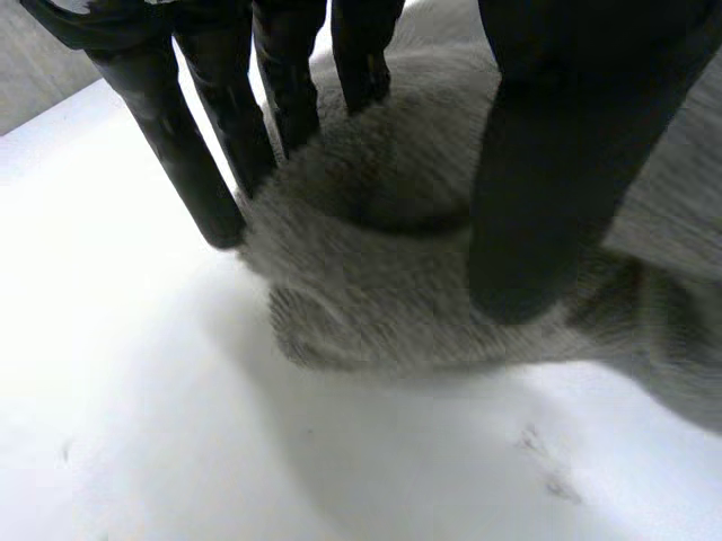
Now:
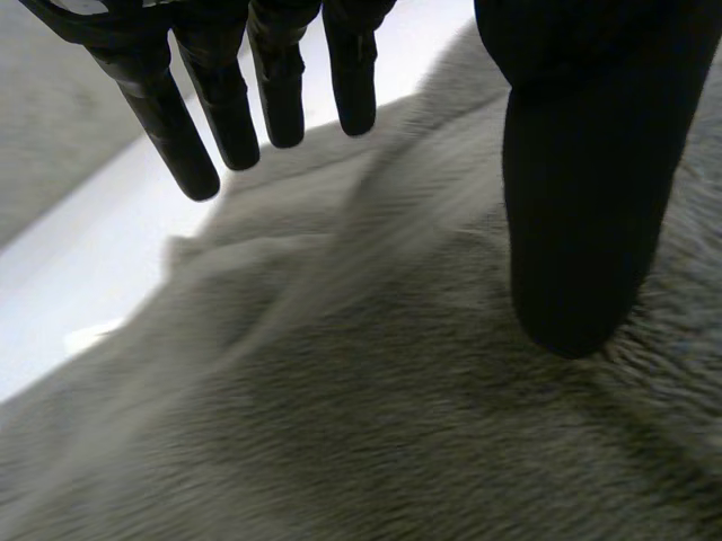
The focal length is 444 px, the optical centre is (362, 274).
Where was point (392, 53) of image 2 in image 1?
out of view
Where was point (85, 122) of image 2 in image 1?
out of view
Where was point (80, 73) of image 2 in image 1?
out of view
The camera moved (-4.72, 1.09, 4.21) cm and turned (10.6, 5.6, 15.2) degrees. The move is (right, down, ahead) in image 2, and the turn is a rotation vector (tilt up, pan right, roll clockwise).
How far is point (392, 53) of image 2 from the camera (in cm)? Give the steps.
Same point in image 1: out of view, so can't triangulate
Depth by eye ≈ 41.0 cm
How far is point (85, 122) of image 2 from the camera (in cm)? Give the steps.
Same point in image 1: out of view, so can't triangulate
Depth by eye ≈ 56.3 cm
